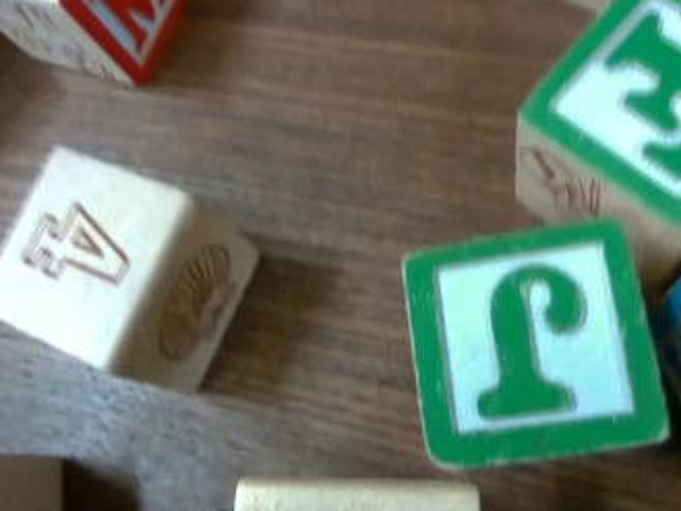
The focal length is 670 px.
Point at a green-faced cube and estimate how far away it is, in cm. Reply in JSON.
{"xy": [537, 371], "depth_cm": 8.6}
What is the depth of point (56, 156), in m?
0.111
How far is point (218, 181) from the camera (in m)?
0.139
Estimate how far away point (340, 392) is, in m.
0.123
